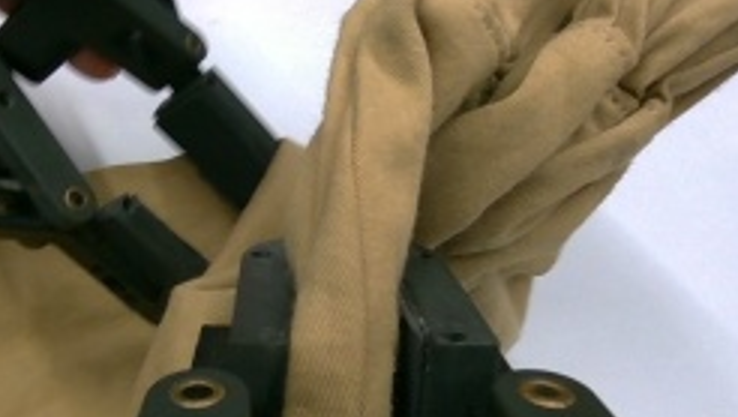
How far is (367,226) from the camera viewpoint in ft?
0.276

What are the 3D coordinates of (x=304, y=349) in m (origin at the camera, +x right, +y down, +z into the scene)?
(-0.008, 0.017, 0.076)

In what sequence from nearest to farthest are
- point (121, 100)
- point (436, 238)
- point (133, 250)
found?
point (436, 238), point (133, 250), point (121, 100)

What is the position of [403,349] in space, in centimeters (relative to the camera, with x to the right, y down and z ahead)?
(0.4, 1.8, 8.3)

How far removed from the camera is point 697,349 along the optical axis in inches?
8.48

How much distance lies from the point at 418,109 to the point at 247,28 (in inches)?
7.99

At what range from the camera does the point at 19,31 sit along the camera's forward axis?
16.0 cm

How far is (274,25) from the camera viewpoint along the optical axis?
0.282 metres

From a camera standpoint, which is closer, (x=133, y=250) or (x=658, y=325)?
(x=133, y=250)

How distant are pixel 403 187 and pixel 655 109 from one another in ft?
0.149

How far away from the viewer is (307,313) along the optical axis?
79 mm

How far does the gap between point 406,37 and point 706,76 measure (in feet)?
0.153

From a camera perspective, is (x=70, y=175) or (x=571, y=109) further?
(x=70, y=175)

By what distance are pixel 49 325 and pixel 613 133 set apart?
0.142 metres

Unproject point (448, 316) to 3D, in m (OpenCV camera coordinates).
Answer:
(0.010, 0.014, 0.085)

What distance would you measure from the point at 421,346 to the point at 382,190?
0.021 meters

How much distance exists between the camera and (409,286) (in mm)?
92

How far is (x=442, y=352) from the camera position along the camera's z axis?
0.077 m

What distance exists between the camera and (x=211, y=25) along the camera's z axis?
0.894 ft

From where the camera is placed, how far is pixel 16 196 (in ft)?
0.425

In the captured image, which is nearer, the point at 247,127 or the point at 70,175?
the point at 70,175

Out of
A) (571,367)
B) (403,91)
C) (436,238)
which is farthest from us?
(571,367)

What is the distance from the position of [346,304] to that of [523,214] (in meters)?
0.053
